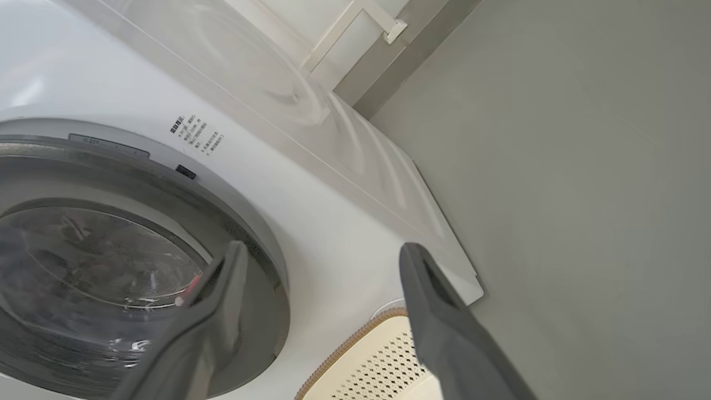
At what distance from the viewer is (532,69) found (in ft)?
2.812

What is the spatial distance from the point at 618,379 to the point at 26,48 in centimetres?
69.4

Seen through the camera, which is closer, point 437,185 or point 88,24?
point 88,24

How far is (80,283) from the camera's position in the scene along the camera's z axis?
55.4cm

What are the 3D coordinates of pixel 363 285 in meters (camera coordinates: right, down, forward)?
(0.010, 0.122, 0.553)

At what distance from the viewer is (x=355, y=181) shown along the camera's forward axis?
21.03 inches

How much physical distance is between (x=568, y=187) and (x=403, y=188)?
0.252m

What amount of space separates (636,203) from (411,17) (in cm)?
99.4

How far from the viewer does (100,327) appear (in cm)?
58.1

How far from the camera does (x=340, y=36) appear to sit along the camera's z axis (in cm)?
140.4

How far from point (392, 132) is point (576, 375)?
816 mm

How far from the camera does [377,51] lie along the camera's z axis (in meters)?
1.371

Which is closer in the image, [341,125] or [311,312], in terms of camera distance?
[311,312]

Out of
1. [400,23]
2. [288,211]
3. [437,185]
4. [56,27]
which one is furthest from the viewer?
[400,23]

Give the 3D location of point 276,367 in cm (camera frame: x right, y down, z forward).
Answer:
(-13.5, 28.4, 63.1)

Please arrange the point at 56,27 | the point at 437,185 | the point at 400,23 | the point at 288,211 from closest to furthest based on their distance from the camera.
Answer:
the point at 56,27 → the point at 288,211 → the point at 437,185 → the point at 400,23

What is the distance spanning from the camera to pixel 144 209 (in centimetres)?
38.2

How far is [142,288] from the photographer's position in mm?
600

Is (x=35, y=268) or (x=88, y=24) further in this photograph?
(x=35, y=268)

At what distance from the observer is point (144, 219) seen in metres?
0.395

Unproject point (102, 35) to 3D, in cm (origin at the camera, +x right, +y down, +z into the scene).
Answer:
(-22.5, -14.7, 32.7)

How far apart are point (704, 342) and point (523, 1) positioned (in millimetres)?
873

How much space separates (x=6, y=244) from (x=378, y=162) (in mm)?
571
